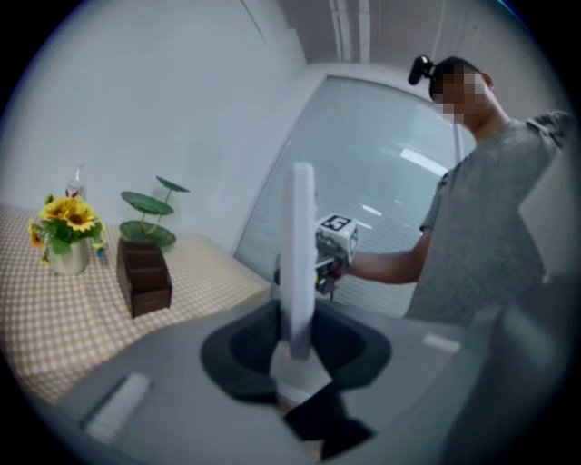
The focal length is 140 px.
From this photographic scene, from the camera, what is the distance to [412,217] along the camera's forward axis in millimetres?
549

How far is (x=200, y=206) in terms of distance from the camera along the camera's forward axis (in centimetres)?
74.2

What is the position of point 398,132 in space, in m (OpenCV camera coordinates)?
(0.637, -0.602, 0.587)

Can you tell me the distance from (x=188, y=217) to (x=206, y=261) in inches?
13.38

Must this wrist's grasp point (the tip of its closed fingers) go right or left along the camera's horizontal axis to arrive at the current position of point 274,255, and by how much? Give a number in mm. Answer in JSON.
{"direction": "left", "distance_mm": 102}

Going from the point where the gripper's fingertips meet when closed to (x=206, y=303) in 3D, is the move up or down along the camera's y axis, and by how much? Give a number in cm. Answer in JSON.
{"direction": "down", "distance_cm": 15.6}

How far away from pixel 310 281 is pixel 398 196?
752 mm

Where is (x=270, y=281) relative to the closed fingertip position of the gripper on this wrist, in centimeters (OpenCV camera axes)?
(-12.8, 22.1, 61.1)

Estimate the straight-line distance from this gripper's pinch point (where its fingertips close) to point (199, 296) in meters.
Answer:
0.398

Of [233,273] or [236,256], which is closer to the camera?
[233,273]

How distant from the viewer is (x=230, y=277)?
1.781 ft

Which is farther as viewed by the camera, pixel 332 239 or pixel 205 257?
pixel 205 257

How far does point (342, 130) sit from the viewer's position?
26.83 inches

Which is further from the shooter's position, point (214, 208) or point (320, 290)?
point (214, 208)

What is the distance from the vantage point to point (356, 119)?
662mm

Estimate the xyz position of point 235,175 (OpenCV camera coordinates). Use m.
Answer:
(-0.364, -0.365, 0.811)

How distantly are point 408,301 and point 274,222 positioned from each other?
2.699 ft

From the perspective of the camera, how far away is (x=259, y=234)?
761mm

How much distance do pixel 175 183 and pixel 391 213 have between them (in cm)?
111.1

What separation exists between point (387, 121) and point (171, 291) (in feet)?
4.131

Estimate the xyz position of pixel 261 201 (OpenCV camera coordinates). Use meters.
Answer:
(-0.175, -0.180, 0.775)

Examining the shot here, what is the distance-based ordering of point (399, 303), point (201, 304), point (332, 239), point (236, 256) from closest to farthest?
point (332, 239) < point (201, 304) < point (399, 303) < point (236, 256)

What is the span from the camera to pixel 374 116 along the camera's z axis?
2.072 feet

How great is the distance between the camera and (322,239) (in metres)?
0.256

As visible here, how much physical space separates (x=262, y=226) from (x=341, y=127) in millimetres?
766

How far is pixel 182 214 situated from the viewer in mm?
663

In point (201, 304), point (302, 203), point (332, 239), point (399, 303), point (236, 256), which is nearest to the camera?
point (302, 203)
